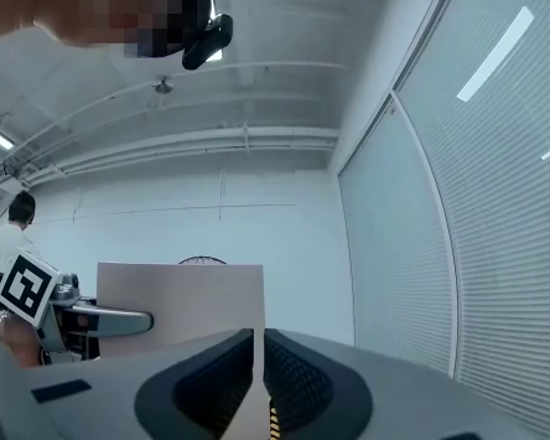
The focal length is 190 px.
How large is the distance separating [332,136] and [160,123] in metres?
2.467

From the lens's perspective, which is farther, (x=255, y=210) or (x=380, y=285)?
(x=255, y=210)

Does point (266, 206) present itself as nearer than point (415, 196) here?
No

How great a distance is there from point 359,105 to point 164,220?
2.533 meters

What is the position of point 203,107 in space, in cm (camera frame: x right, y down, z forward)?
(-100.3, -166.3, 239.9)

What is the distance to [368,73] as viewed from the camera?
1312 mm

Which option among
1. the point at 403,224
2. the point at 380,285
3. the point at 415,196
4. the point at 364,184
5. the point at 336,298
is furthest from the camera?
the point at 336,298

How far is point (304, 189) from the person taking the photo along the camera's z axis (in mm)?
2403

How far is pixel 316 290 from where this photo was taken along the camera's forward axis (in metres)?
1.898

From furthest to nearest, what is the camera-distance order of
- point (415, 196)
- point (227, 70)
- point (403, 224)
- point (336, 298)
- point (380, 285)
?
point (227, 70) → point (336, 298) → point (380, 285) → point (403, 224) → point (415, 196)

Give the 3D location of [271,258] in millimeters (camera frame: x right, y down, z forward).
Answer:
(-31, 425, 2036)

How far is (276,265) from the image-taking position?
6.573 feet

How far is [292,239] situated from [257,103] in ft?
6.448

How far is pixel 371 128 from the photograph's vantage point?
1.429 metres

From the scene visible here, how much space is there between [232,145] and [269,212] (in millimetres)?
909

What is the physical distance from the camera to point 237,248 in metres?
2.070

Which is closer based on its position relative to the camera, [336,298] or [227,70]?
[336,298]

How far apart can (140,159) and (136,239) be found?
1.068 metres

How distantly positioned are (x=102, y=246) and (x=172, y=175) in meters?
1.451

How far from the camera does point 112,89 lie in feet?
6.373

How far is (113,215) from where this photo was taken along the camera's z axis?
7.077 feet

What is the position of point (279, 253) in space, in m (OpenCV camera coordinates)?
(0.051, 0.372, 2.058)

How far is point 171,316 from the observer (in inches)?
6.78
